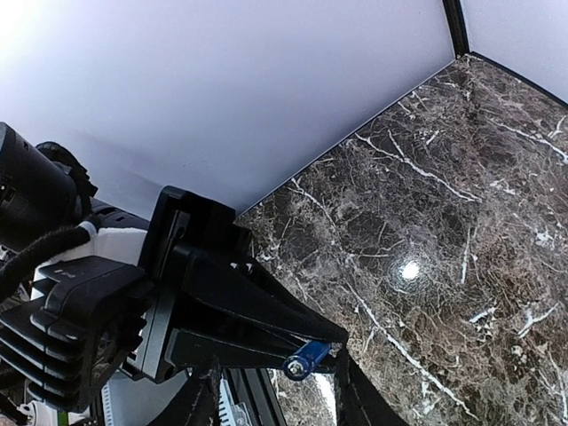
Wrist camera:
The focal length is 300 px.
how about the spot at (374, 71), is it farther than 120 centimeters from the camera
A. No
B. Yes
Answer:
A. No
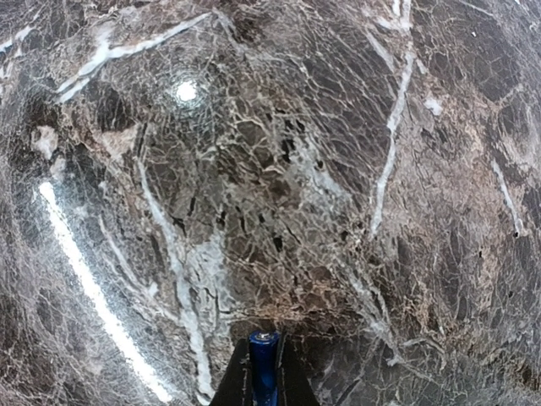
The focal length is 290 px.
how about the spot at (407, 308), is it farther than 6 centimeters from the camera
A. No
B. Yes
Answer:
B. Yes
